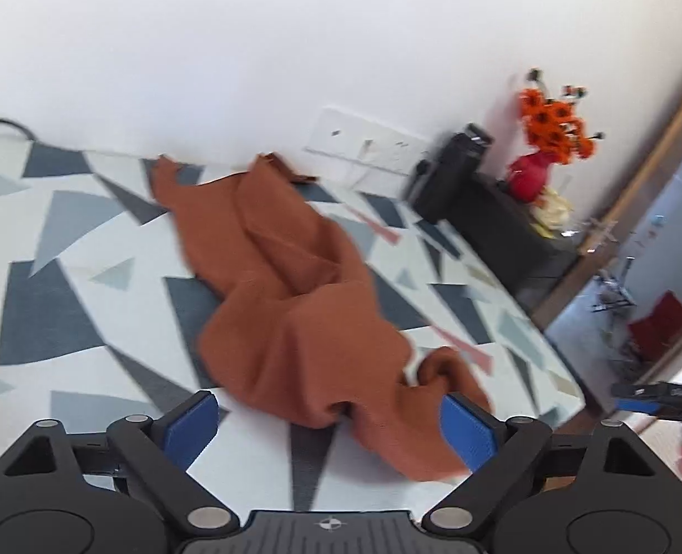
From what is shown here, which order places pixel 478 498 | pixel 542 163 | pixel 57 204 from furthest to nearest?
pixel 542 163 > pixel 57 204 > pixel 478 498

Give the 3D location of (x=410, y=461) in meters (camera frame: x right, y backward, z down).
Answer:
(0.061, -0.330, 0.158)

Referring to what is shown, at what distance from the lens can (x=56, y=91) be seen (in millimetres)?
444

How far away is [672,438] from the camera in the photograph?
1061mm

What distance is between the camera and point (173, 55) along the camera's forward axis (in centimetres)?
51.0

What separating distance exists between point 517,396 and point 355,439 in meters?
0.334

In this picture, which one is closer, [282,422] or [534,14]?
[282,422]

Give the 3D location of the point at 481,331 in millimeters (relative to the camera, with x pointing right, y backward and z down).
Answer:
(245, -686, 93)

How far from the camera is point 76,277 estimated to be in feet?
1.218

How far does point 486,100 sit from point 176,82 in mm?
689

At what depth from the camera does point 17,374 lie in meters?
0.267

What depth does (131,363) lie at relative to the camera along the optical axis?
13.15 inches

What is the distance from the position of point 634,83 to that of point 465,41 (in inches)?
36.33

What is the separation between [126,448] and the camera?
0.076 meters

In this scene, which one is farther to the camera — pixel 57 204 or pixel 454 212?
pixel 454 212

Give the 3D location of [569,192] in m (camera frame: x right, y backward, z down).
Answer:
(0.873, -1.387, -0.332)

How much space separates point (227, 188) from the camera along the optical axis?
0.612 meters

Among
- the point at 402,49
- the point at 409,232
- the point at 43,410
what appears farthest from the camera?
the point at 409,232

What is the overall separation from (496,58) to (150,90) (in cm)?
71.8

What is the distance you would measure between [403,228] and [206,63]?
1.647ft

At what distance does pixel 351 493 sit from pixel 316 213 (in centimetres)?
44.2

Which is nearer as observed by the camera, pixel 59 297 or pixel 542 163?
pixel 59 297

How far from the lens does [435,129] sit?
0.870 metres
